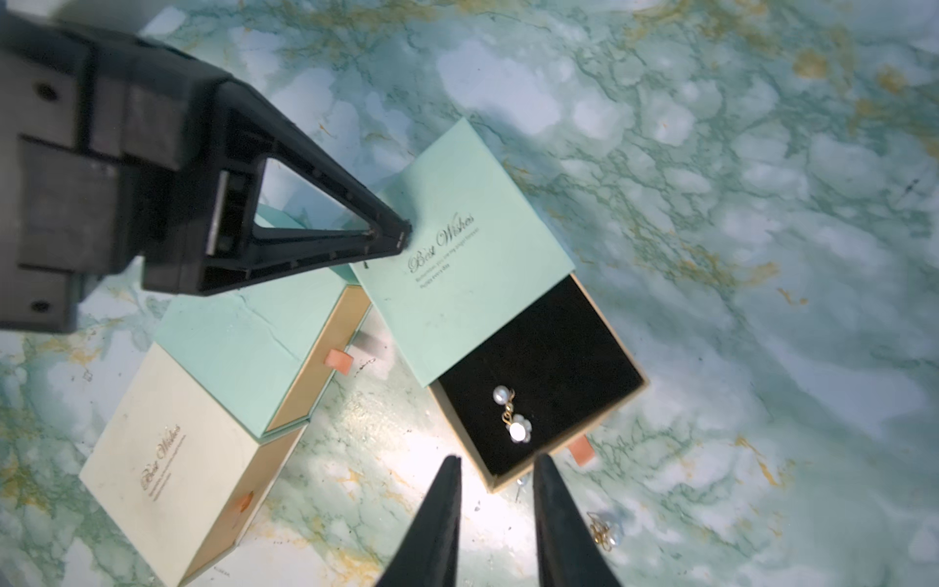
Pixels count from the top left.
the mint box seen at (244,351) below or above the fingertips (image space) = Above.
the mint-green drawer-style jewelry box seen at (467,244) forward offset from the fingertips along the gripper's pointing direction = 8.8 centimetres.
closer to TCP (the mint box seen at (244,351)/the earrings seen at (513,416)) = The earrings.
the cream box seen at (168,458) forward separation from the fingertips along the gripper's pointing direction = 5.9 centimetres.
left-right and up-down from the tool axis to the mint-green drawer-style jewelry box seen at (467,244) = 1.1 centimetres to the left and 3.4 centimetres up.
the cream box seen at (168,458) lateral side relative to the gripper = Left.
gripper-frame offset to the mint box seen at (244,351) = 13.4 centimetres to the left, 2.1 centimetres down and 8.1 centimetres forward.
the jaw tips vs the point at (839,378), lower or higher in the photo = Lower.
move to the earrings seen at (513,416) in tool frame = 1.1 centimetres to the right, 3.4 centimetres down and 5.3 centimetres forward.
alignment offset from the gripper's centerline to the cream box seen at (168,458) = 17.9 centimetres to the left and 7.3 centimetres down.
